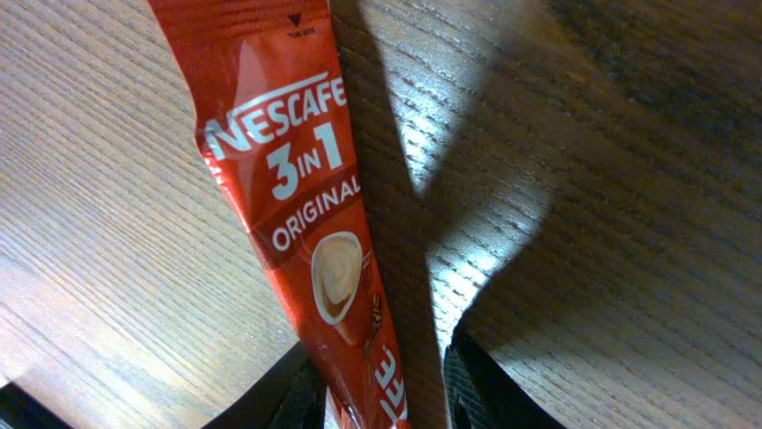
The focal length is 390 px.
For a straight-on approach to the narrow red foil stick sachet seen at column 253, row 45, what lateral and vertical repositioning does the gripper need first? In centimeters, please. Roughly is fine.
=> 2 cm left, 7 cm up
